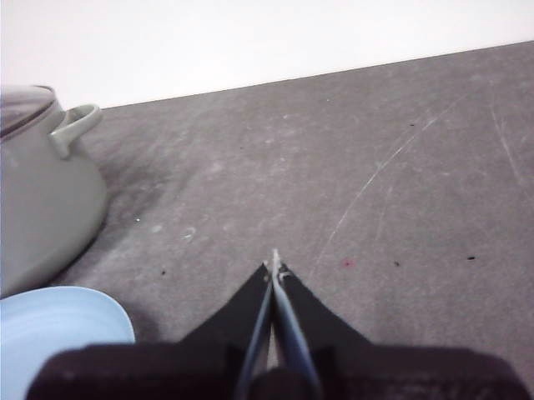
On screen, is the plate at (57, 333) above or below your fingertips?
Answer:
below
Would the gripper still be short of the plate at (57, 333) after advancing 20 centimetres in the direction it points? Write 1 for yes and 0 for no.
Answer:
0
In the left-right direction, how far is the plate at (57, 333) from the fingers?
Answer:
16.1 centimetres left
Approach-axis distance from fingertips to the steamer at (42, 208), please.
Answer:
approx. 17.2 centimetres
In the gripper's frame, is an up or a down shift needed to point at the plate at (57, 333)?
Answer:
down
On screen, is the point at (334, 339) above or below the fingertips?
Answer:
below
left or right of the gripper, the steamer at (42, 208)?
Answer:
left
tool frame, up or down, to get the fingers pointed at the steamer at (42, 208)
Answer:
down
